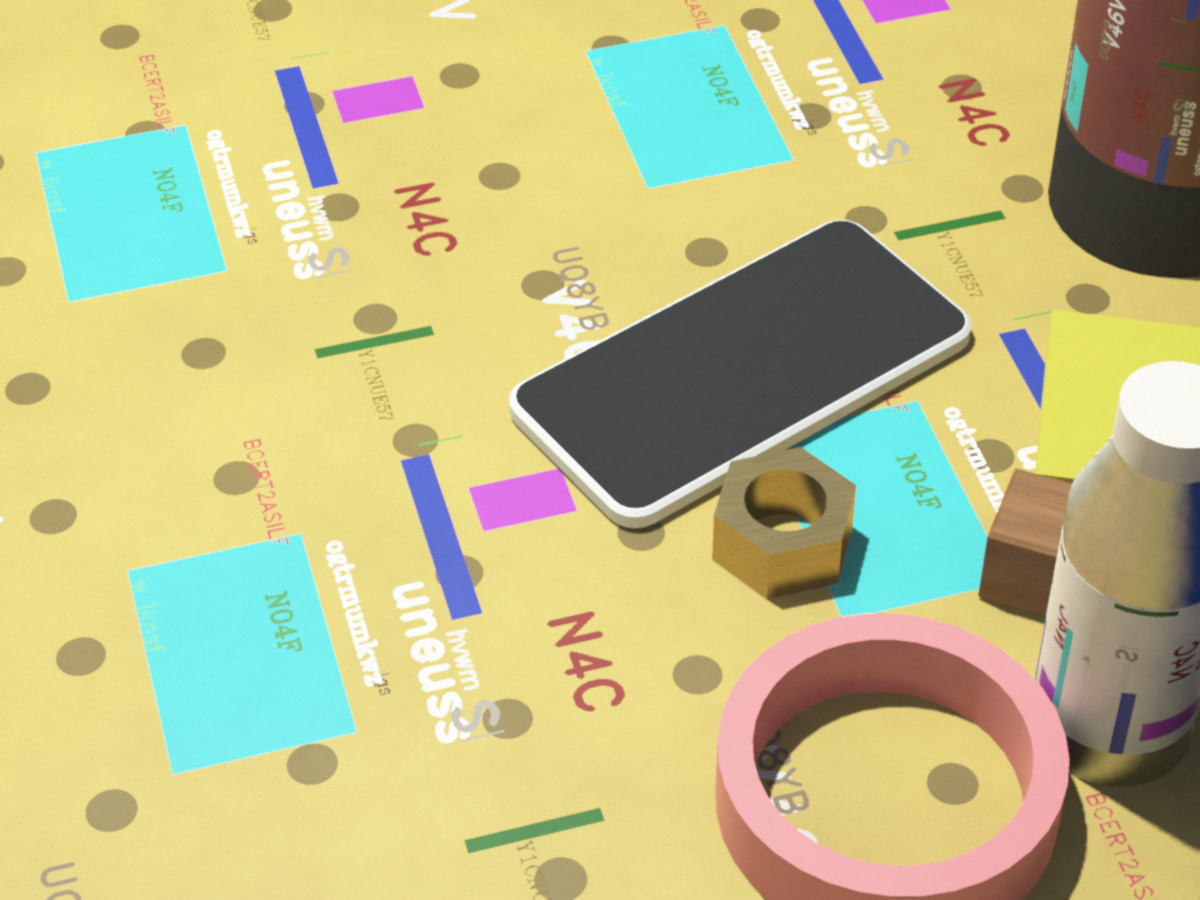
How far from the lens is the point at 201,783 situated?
748mm

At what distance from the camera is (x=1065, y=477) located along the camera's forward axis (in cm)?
81.4

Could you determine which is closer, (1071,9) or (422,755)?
(422,755)

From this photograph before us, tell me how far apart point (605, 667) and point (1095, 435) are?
0.173m

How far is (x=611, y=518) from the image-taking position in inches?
31.97

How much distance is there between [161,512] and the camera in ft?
2.682

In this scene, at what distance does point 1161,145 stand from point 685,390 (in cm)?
17.0

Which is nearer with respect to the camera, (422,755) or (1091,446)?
(422,755)

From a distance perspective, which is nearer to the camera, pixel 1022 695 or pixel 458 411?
pixel 1022 695

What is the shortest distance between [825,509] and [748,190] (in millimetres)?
161

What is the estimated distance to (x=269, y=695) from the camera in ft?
2.524

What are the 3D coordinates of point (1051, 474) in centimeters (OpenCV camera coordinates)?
(13.8, 0.7, 81.5)

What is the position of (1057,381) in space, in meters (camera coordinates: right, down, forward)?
(0.144, -0.022, 0.842)

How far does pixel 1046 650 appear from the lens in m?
0.733

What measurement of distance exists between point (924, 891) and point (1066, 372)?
0.703 feet

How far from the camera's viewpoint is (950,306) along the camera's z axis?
86.6 centimetres

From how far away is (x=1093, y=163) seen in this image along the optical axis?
87.0cm
